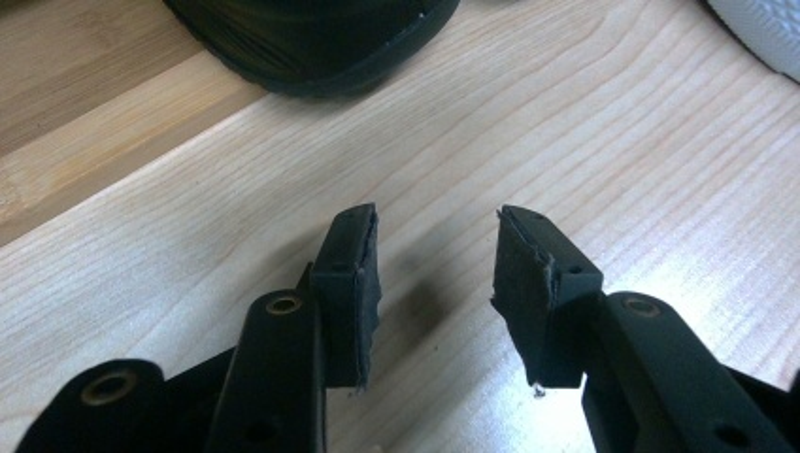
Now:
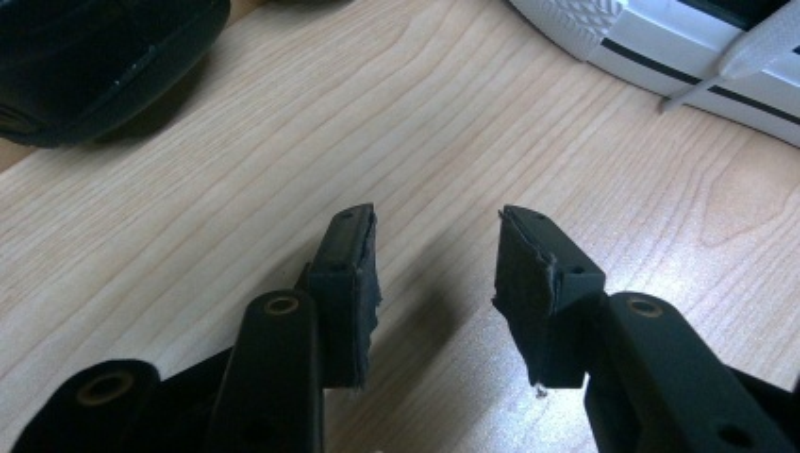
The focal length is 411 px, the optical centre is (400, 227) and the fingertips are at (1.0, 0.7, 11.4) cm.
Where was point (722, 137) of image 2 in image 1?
out of view
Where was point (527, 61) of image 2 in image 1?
[720, 66]
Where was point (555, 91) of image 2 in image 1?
[749, 99]
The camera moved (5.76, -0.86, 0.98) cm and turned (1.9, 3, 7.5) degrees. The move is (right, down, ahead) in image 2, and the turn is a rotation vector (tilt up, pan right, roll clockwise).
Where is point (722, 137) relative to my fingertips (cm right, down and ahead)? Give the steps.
Match in image 1: out of view, so can't triangulate
Depth by eye ≈ 14.6 cm
Right of the camera ≈ 11.6 cm
Down from the camera ≈ -3.2 cm
Offset = (right, down, depth) - fingertips = (11.6, -3.2, 14.6) - (1.0, 0.7, 11.4) = (10.6, -3.9, 3.2) cm
Is that point where the fingertips would close? no
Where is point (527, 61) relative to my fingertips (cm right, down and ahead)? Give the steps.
Match in image 1: (720, 66)
Lens distortion: small
Without the rotation = (720, 66) rotated by (-1.9, -3, -7.5) degrees = (662, 50)
Parallax in x = 662 - 527 = 135 px
Pixels from centre = 662 - 400 = 262 px
Depth = (focal length · move right - pixels from centre · move ahead) / parallax = (411 · 5.76 - 262 · 0.98) / 135 = (2367.36 - 256.76) / 135 = 2110.6 / 135 = 15.6 cm
Right of the camera = (x - centre x) · depth / focal length = (527 - 400) · 15.6 / 411 = 4.8 cm
Down from the camera = (y - centre y) · depth / focal length = (61 - 227) · 15.6 / 411 = -6.3 cm
Offset = (right, down, depth) - fingertips = (4.8, -6.3, 15.6) - (1.0, 0.7, 11.4) = (3.8, -7.0, 4.2) cm
Is that point where the fingertips would close? no
